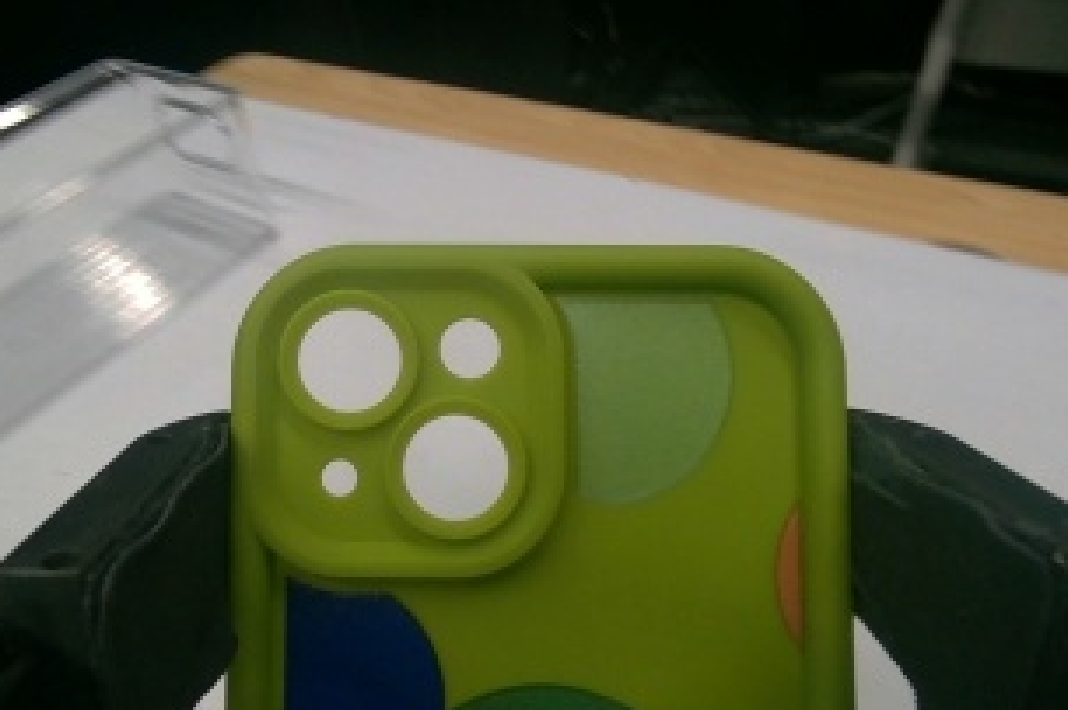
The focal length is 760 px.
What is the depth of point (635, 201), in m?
0.374
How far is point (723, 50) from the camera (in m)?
1.652
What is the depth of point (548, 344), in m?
0.087
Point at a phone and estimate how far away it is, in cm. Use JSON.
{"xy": [544, 606], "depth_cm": 8.7}
